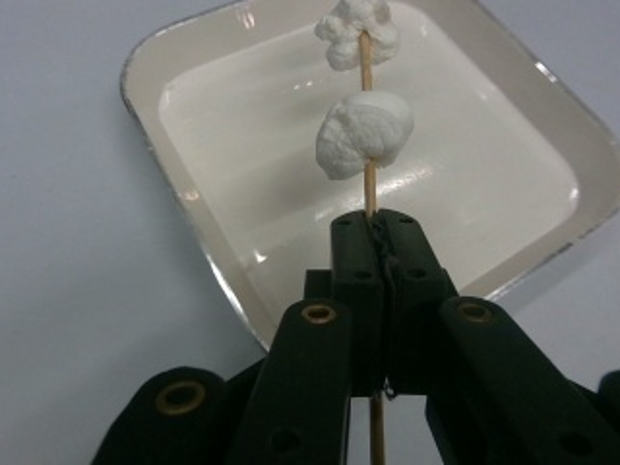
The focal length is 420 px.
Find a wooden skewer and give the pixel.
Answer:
(369, 190)

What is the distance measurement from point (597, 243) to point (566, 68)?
0.292ft

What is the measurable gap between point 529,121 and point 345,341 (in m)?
0.152

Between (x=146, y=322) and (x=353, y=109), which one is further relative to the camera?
(x=146, y=322)

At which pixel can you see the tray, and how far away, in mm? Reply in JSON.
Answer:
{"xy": [541, 146], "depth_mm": 168}

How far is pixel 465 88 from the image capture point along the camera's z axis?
0.591ft

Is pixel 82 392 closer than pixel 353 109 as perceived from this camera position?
No

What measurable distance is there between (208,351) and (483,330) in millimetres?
94

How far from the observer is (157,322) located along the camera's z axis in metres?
0.138

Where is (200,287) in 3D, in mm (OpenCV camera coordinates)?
(-37, 19, 143)

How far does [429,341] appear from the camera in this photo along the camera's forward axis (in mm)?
76

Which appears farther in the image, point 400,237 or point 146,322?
point 146,322

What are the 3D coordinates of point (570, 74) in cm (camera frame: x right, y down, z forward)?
(12.1, -7.3, 18.8)

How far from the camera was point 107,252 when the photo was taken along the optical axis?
148 mm

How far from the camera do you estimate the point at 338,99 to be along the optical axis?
0.176 metres

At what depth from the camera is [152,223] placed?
0.153 metres

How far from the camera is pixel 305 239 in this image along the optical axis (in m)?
0.150

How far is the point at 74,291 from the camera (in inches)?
5.60

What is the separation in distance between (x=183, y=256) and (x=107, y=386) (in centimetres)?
4.6
